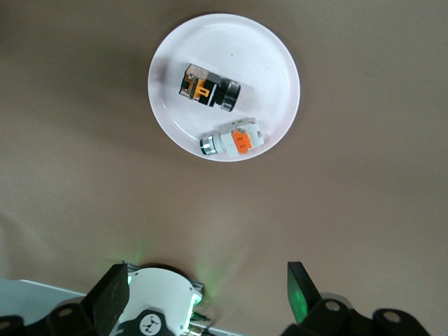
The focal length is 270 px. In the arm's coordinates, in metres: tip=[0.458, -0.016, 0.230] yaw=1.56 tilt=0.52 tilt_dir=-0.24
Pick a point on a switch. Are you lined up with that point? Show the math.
Switch: pixel (208, 87)
Going straight down, the gripper lands at: (238, 111)
Gap right in the image ~ -0.031 m
Gap up in the image ~ 0.043 m
Image right, in the arm's axes = (cos(yaw), sin(yaw)) = (cos(1.56), sin(1.56)) = (0.011, 1.000)
Image up, in the arm's axes = (-sin(yaw), cos(yaw)) = (-1.000, 0.011)
Move = gap right * image right + gap up * image up = -0.031 * (0.011, 1.000) + 0.043 * (-1.000, 0.011) = (-0.043, -0.031) m
Goal = tip + move = (0.458, -0.016) + (-0.043, -0.031) = (0.415, -0.047) m
Distance to move = sqrt((-0.043)**2 + (-0.031)**2) = 0.053 m
Lined up (within 0.02 m)? 0.053 >= 0.02, so no
